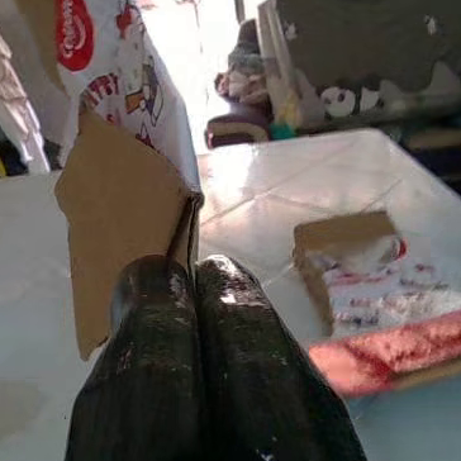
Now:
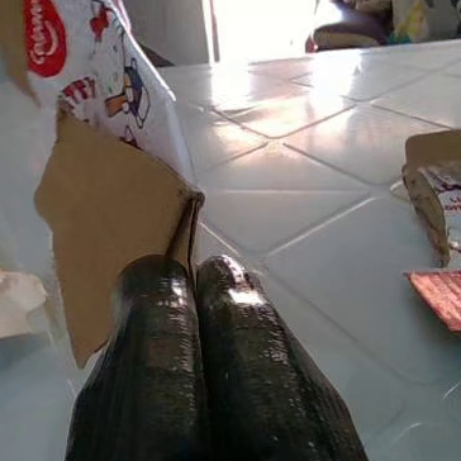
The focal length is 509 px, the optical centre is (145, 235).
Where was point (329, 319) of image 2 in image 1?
hidden
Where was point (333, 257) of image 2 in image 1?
hidden
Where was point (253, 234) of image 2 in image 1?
hidden
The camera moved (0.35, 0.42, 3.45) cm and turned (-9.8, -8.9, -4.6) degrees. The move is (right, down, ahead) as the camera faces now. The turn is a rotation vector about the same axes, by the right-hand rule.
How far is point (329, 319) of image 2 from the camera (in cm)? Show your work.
In image 1: hidden, so can't triangulate
Depth: about 23.0 cm
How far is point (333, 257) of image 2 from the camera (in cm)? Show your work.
In image 1: hidden, so can't triangulate
Depth: about 27.1 cm
